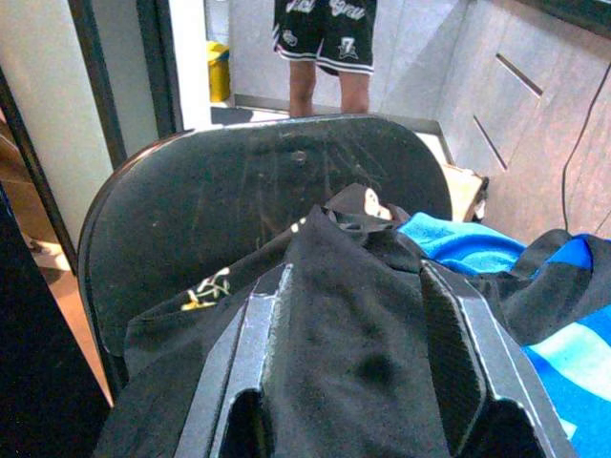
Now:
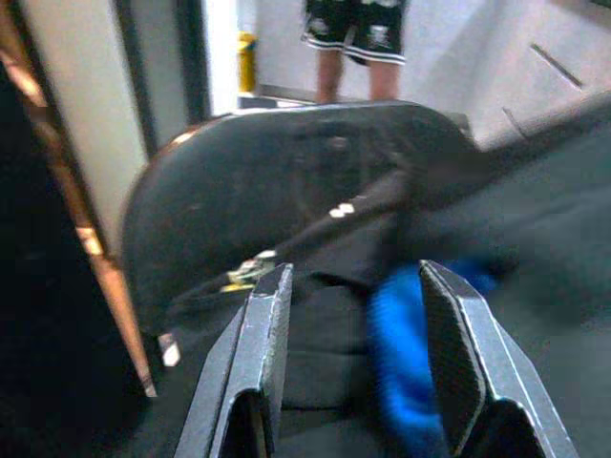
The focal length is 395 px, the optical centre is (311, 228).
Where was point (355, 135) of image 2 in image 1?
[317, 148]
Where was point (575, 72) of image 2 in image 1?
[536, 81]
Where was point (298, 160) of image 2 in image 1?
[260, 174]
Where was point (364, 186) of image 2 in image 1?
[327, 199]
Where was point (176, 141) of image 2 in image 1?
[139, 157]
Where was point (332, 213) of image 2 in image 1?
[293, 227]
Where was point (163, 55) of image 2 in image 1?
[130, 68]
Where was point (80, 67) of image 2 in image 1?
[43, 80]
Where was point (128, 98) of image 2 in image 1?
[94, 111]
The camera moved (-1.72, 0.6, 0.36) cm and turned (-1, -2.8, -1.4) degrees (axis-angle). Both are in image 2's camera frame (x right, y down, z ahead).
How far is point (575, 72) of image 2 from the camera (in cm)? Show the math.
In image 1: (536, 81)
Lens distortion: small
Without the rotation = (536, 81) rotated by (1, 2.8, 1.4) degrees = (568, 75)
Disparity in x = 568 - 575 = -7 px, too small to triangulate
Depth ~ 106.4 cm
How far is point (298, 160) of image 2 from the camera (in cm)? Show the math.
In image 1: (260, 174)
Lens distortion: small
Without the rotation = (260, 174) rotated by (1, 2.8, 1.4) degrees = (281, 166)
Disparity in x = 281 - 298 = -17 px
Pixels from centre = 281 - 311 = -30 px
Depth = (focal length * move right - pixels from centre * move ahead) / disparity = (395 * (-1.72) - (-30) * 0.36) / (-17) = (-679.4 - (-10.8)) / (-17) = -668.6 / (-17) = 39.3 cm
